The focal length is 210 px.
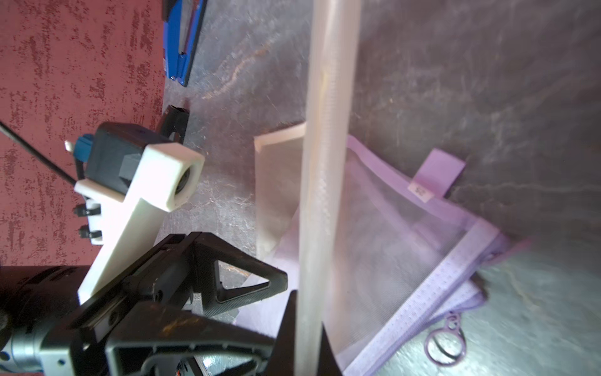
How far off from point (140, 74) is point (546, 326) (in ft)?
2.38

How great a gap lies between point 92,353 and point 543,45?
266 millimetres

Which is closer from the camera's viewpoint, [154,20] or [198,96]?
[198,96]

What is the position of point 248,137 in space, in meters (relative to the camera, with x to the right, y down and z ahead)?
(-0.064, -0.059, 0.280)

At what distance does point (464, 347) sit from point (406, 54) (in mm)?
186

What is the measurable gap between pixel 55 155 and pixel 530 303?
721mm

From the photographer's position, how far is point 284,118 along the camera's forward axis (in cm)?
23.5

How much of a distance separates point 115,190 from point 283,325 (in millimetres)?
106

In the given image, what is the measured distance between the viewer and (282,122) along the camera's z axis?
23.7 cm

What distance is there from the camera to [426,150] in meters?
0.14

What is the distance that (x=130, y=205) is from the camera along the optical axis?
108 mm

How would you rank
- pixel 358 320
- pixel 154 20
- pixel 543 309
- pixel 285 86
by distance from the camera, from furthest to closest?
pixel 154 20
pixel 285 86
pixel 358 320
pixel 543 309

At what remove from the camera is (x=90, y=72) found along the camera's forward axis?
0.45m

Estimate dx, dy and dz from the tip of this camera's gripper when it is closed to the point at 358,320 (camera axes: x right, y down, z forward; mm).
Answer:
(51, 54, 79)

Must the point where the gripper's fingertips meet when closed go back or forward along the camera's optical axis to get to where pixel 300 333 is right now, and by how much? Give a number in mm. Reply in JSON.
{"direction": "back", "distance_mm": 26}

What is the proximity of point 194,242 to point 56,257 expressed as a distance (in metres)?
0.56

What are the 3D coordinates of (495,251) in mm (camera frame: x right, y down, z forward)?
(106, 33, 112)

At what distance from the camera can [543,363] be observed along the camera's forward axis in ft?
0.36

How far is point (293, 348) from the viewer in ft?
0.21

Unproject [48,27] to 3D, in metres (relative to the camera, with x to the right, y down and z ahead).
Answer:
(-0.473, -0.279, 0.398)

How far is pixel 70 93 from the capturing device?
437mm

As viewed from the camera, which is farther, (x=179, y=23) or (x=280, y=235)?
(x=179, y=23)

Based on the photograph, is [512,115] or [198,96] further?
[198,96]

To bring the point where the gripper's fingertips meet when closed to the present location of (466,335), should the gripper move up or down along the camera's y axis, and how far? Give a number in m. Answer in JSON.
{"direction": "down", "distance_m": 0.036}

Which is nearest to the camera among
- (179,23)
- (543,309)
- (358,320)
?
(543,309)

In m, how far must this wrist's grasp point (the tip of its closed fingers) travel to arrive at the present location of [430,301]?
0.09

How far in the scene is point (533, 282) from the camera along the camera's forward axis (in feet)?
0.37
